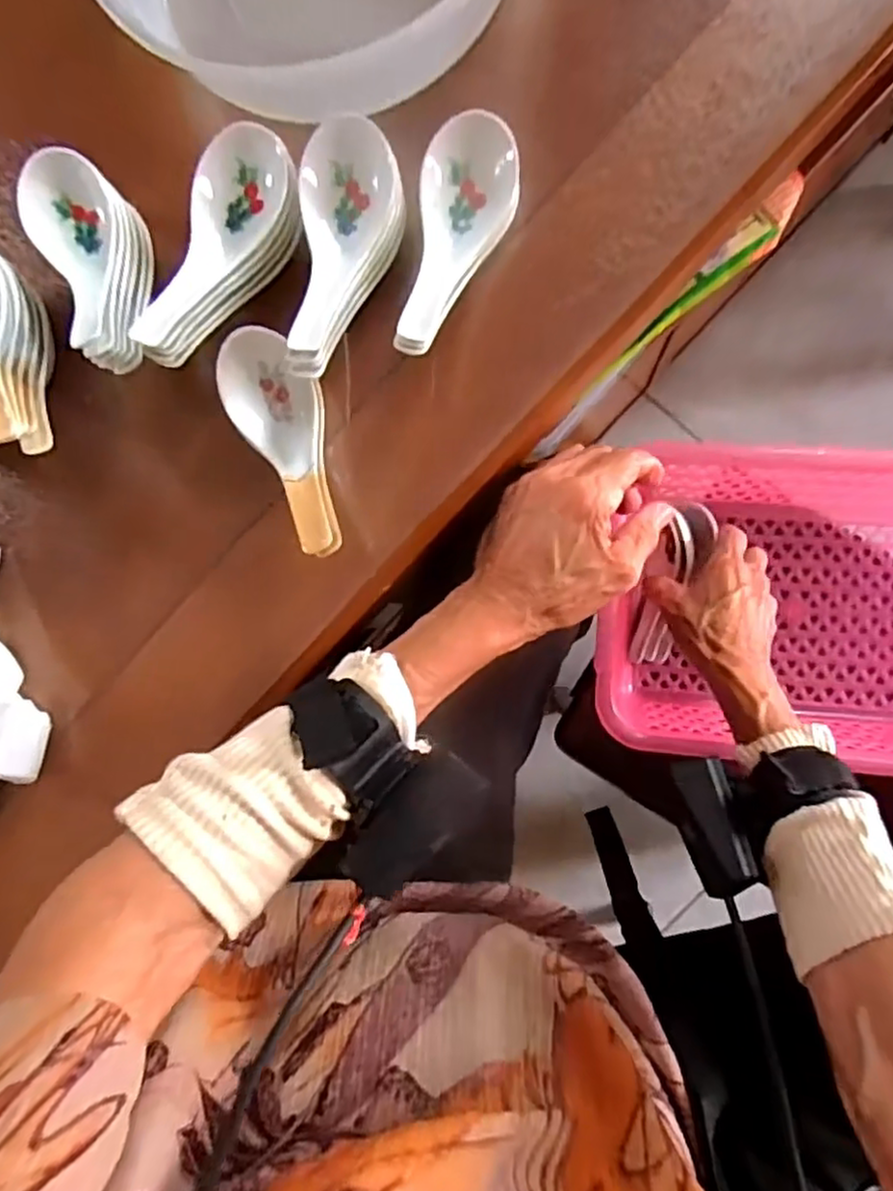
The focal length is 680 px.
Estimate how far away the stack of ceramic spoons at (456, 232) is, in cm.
33.1
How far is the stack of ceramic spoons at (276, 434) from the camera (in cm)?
33.6
